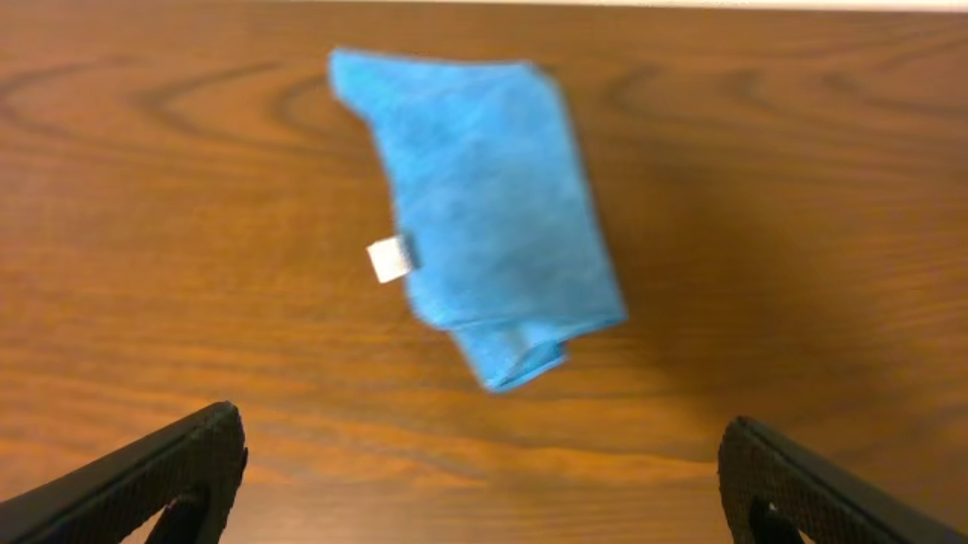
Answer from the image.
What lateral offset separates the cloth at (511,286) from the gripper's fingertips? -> 2 centimeters right
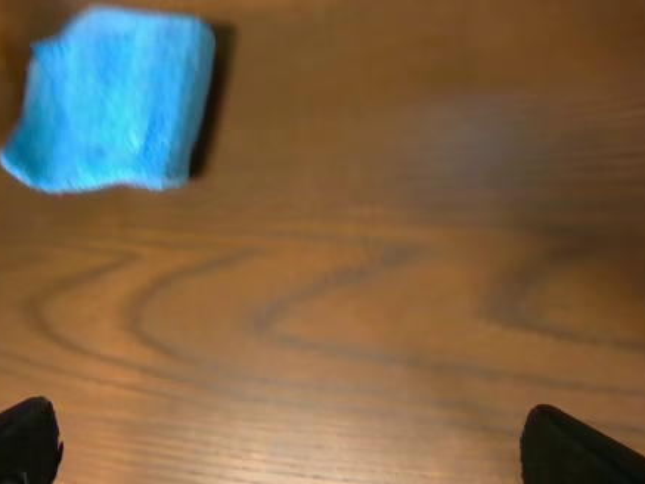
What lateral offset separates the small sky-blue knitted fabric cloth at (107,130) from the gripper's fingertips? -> 12 centimeters left
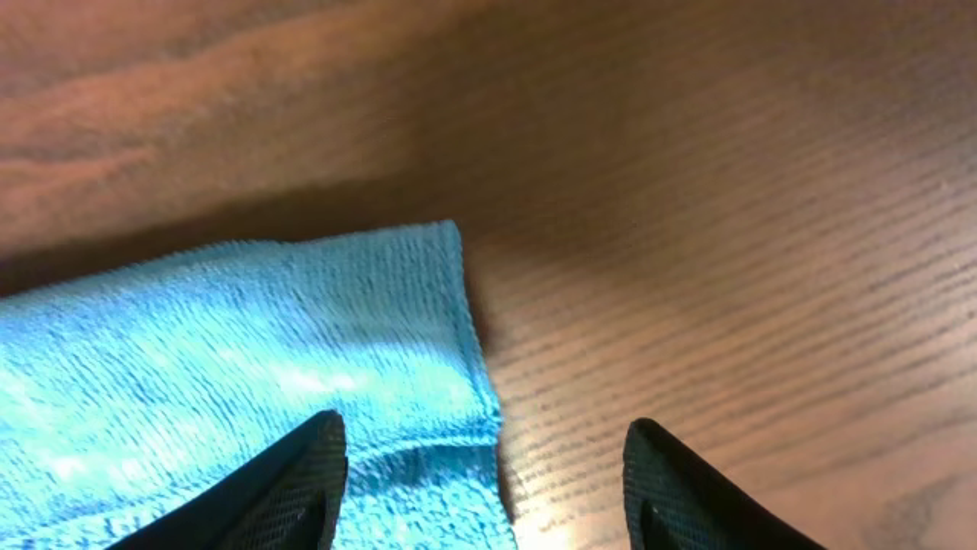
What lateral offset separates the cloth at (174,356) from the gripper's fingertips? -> 8 centimeters left
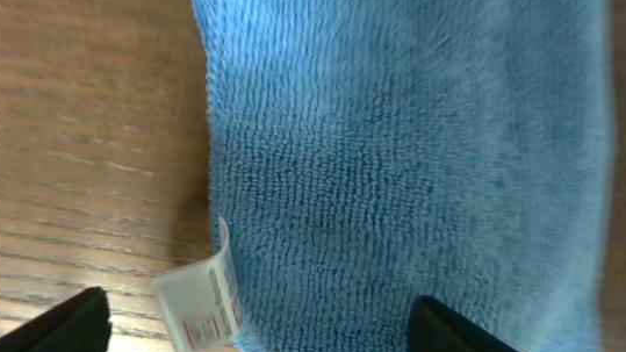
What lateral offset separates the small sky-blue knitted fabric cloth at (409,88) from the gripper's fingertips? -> 5 centimeters right
